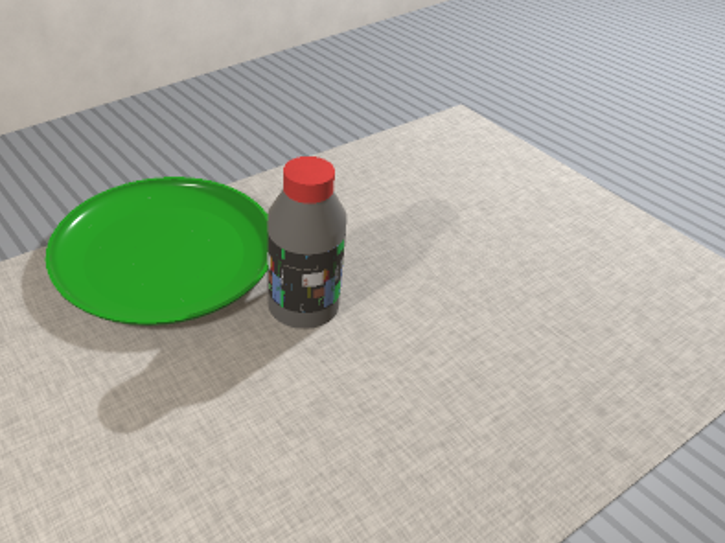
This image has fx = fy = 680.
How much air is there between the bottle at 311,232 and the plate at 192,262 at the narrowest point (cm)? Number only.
0.5
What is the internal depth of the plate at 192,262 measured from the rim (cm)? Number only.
1.2
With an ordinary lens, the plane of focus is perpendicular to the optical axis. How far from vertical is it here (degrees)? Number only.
42
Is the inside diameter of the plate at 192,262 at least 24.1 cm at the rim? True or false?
false
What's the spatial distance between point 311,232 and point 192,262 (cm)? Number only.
12.6
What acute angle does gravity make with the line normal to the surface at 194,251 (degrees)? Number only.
0
